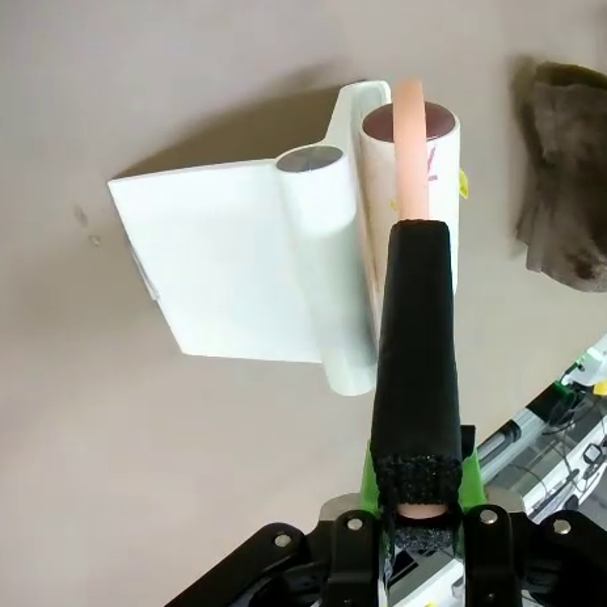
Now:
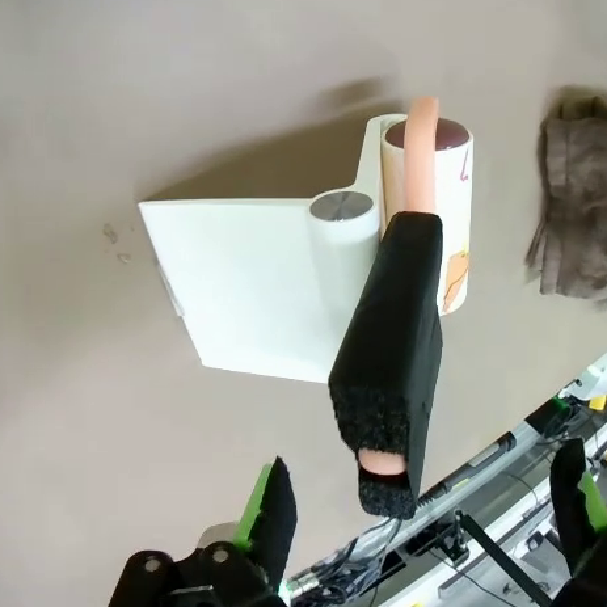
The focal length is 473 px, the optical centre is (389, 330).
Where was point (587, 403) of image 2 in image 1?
[591, 388]
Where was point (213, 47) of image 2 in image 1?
[176, 21]
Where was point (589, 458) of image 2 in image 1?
[597, 445]
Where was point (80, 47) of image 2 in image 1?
[44, 29]
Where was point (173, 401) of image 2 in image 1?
[156, 394]
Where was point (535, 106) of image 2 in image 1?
[514, 74]
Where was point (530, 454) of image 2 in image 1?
[536, 446]
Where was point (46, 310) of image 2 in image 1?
[18, 299]
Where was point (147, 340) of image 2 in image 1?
[123, 328]
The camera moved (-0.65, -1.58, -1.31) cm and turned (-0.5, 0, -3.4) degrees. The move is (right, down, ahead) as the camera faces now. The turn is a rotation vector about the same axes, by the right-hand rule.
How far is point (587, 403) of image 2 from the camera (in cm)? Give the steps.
Match in image 1: (591, 388)
Lens distortion: too large to triangulate
Depth ≈ 107.8 cm
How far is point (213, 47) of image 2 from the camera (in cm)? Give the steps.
Match in image 1: (176, 21)
Lens distortion: too large to triangulate
Depth ≈ 16.7 cm
